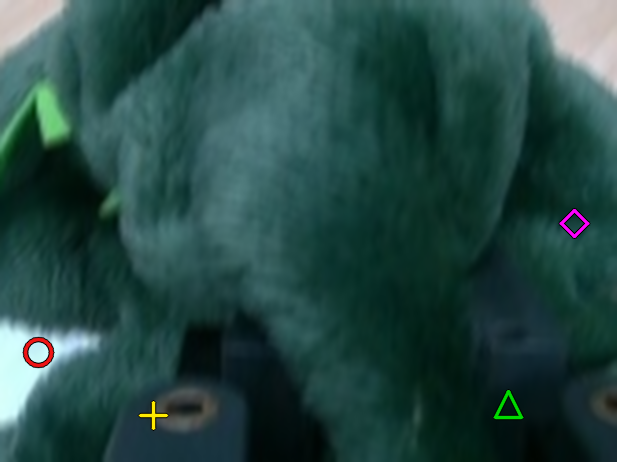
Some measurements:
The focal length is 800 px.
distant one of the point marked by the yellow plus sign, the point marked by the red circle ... point marked by the red circle
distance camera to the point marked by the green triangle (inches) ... 3.0
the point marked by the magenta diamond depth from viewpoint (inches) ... 4.4
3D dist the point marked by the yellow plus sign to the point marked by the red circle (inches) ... 10.3
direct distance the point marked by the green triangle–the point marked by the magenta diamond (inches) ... 1.8
